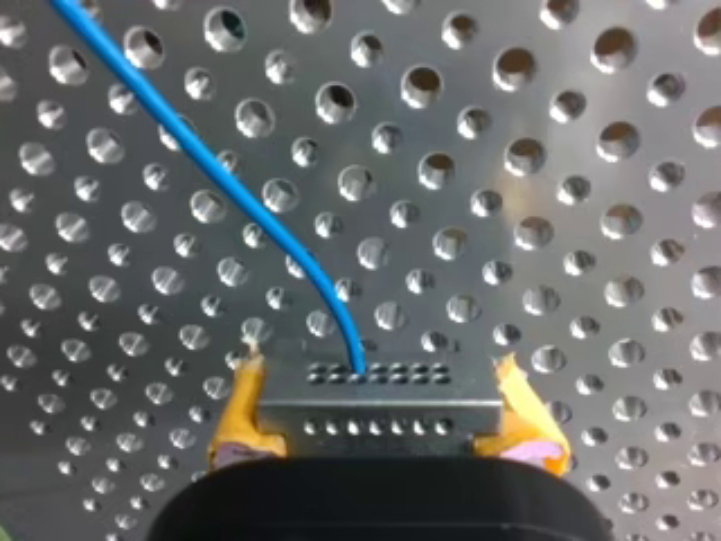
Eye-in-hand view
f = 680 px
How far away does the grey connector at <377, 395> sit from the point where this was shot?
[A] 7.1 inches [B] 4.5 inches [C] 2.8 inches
B
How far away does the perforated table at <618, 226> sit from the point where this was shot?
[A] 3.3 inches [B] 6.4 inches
B
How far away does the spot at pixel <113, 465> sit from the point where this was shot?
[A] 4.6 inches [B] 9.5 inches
B
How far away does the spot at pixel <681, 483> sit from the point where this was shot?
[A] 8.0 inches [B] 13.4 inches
A
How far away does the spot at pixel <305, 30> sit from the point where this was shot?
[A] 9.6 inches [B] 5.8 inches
B
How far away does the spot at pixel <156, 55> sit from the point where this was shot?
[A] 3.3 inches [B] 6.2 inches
B
